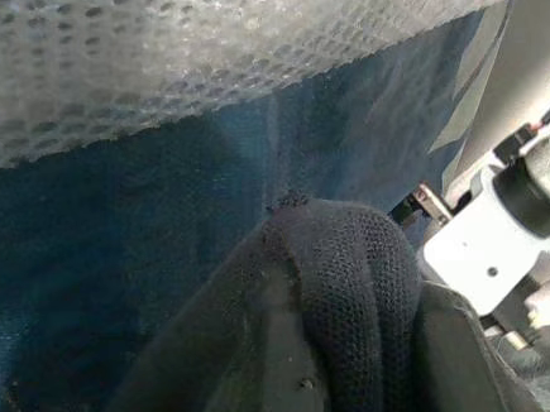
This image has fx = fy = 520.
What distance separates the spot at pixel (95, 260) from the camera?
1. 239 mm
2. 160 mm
1. 239 mm
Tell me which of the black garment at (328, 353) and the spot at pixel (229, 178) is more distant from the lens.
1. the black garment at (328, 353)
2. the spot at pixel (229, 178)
2. the spot at pixel (229, 178)
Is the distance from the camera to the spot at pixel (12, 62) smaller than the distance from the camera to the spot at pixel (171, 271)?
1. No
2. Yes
2. Yes
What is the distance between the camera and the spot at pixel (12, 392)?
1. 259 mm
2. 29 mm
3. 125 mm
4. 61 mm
1. 259 mm
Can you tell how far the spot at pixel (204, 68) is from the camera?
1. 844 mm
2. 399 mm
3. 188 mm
3. 188 mm
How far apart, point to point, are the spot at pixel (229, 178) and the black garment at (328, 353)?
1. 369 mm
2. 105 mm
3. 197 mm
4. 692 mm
3. 197 mm
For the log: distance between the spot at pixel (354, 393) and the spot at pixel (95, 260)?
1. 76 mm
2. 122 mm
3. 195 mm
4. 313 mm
3. 195 mm
